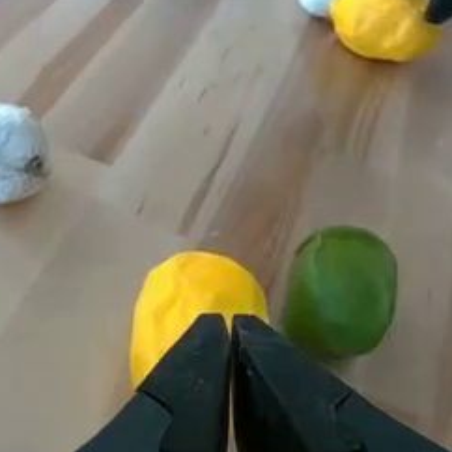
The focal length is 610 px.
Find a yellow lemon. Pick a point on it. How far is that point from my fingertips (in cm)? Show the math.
Where the fingertips would meet: at (233, 346), depth ≈ 11.0 cm
Yellow lemon: at (380, 8), depth ≈ 36.7 cm
Ahead = object depth − fingertip depth = 36.7 − 11.0 = 25.7 cm
Right of the fingertips ≈ 11.3 cm
Down from the fingertips ≈ -16.0 cm
Distance = √(ahead² + right² + down²) = √(25.7² + 11.3² + (-16.0)²) = 32.3 cm
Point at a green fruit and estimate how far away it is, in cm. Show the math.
Pixel: (342, 284)
Edges: (329, 357), (353, 229)
Size in pixels = √((353 − 329)² + (357 − 229)²) = 130 px
True size ≈ 5.0 cm
Depth = focal length × true size / size in pixels = 610 × 5.0 / 130 = 23.5 cm
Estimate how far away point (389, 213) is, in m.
0.30
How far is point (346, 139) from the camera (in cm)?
33.6
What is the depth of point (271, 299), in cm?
25.6
